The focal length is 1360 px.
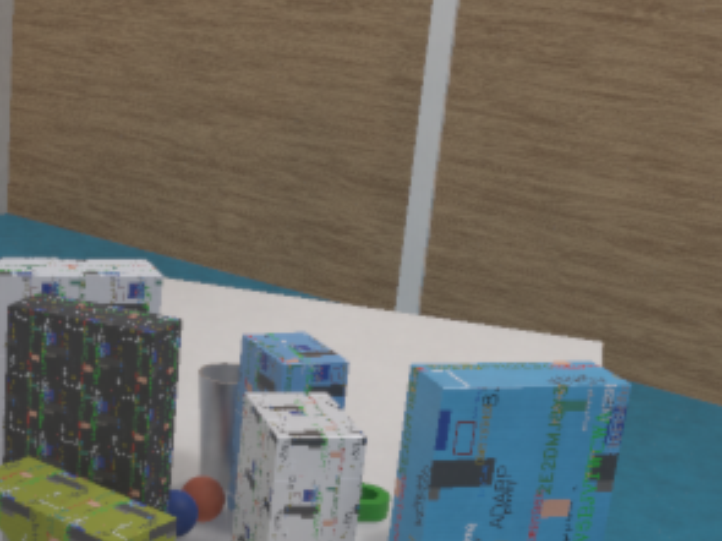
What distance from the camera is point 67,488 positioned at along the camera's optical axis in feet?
3.373

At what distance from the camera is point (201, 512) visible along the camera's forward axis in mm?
1215

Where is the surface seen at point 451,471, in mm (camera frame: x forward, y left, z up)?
(1014, -68, -150)

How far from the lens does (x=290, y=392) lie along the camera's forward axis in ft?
3.674

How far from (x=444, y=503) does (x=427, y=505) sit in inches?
0.55

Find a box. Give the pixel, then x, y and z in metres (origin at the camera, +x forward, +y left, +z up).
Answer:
(84,539), at (0.958, 0.200, -0.195)

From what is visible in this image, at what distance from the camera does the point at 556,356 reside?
75.36 inches

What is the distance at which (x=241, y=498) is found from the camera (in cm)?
111.2

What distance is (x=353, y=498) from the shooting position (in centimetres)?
104.8

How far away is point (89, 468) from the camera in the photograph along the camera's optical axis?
112.0 centimetres

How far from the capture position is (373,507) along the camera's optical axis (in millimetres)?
1275

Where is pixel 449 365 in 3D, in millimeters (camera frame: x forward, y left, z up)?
(1049, -67, -74)
